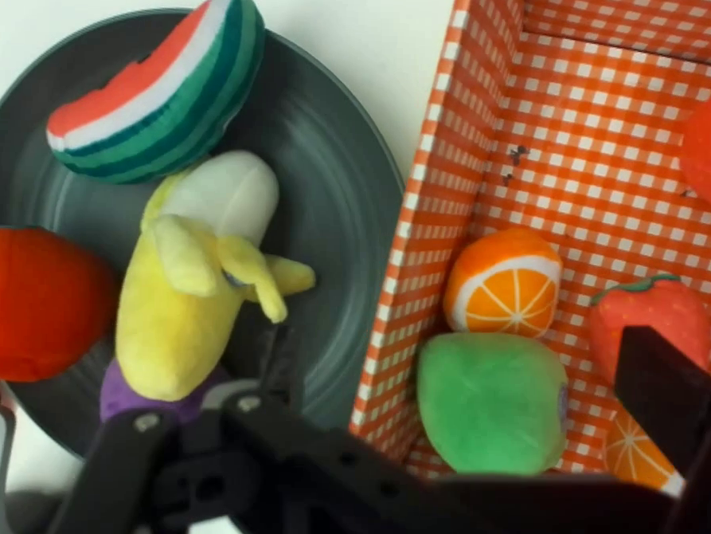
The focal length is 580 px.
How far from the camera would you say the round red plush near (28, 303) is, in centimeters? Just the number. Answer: 27.6
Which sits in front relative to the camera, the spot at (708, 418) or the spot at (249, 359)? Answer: spot at (708, 418)
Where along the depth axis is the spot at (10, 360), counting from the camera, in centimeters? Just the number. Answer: 28.0
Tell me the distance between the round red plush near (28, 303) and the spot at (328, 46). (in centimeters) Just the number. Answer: 19.8
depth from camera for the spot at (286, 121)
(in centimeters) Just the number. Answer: 31.0
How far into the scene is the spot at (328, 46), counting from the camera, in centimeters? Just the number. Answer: 30.9
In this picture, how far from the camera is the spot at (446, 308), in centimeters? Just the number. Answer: 27.2
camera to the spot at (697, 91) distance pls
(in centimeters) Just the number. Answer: 27.0
